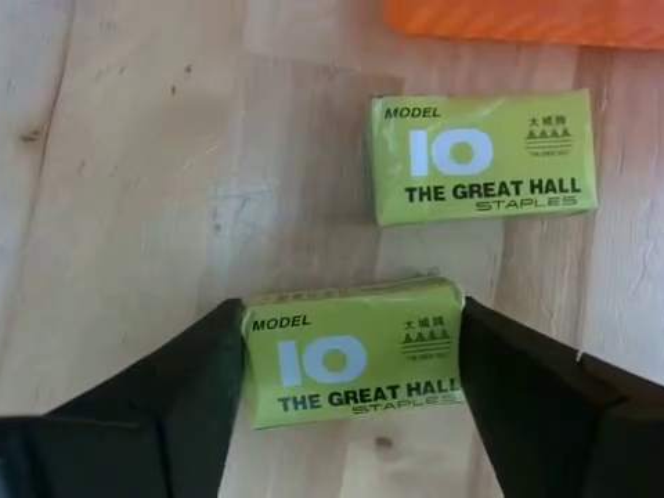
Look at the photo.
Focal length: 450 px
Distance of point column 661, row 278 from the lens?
Around 12 cm
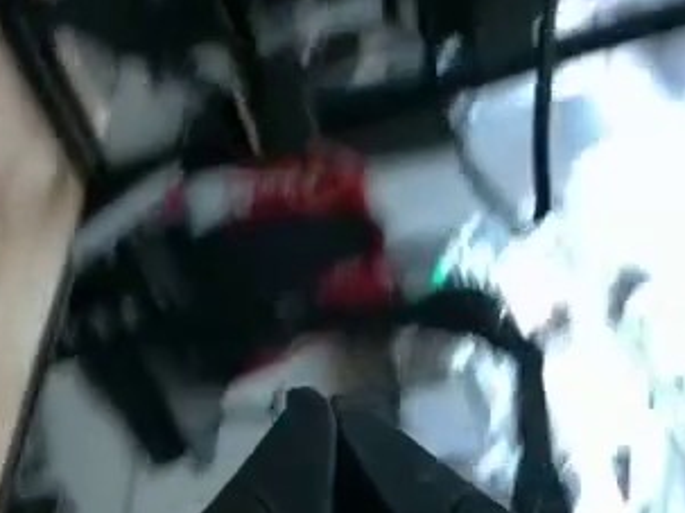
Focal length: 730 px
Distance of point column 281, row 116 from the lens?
Around 36 cm
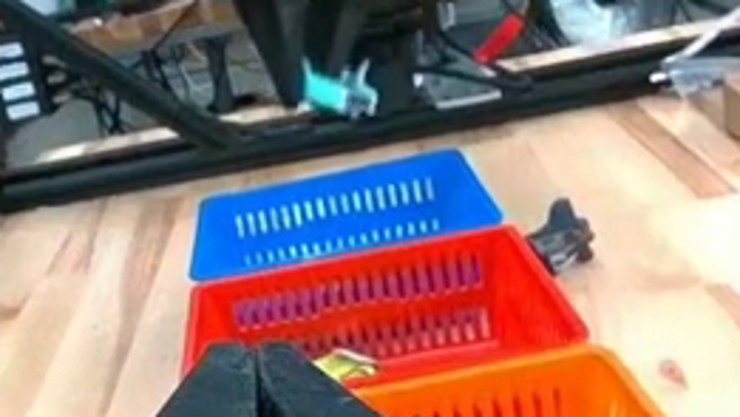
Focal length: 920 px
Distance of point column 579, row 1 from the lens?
Around 349 cm
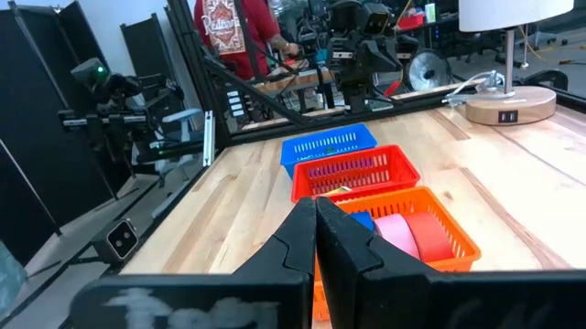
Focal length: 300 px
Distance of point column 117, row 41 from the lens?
Around 318 cm
